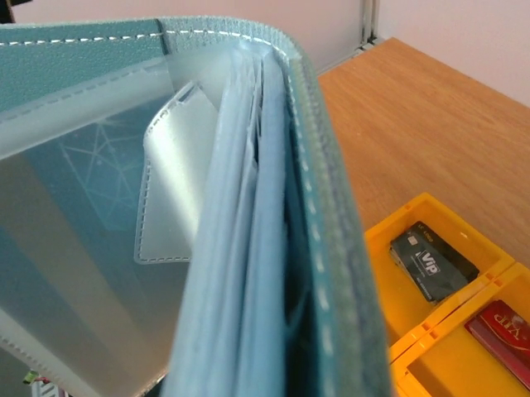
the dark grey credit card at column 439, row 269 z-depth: 38.8 centimeters
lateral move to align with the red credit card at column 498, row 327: Right 26.2 centimeters
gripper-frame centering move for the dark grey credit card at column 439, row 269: Right 20.9 centimeters, down 17.6 centimeters
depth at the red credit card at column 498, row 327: 36.2 centimeters
